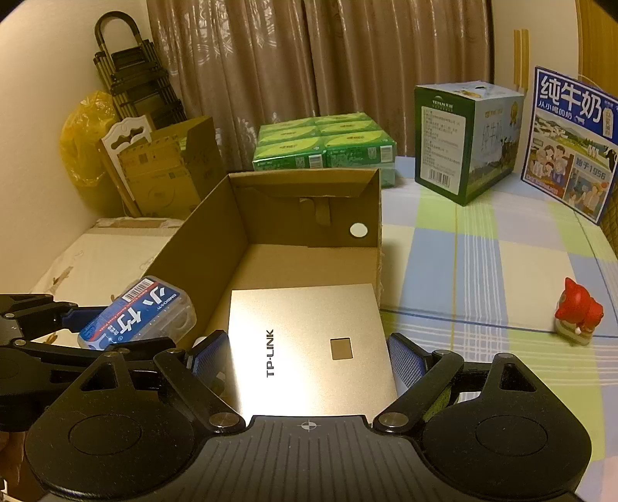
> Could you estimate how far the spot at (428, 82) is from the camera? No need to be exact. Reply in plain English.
The camera sees the spot at (428, 82) at a depth of 108 cm.
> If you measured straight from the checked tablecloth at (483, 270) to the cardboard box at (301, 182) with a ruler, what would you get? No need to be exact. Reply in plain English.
A string stretched from the checked tablecloth at (483, 270) to the cardboard box at (301, 182) would measure 28 cm.
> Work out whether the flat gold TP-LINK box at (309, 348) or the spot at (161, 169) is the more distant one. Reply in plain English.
As for the flat gold TP-LINK box at (309, 348) and the spot at (161, 169), the farther away is the spot at (161, 169).
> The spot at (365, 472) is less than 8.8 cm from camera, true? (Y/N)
Y
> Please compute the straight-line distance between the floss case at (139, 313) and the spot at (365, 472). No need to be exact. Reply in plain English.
As the crow flies, the floss case at (139, 313) to the spot at (365, 472) is 18 cm.
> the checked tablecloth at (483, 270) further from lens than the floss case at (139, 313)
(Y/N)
Y
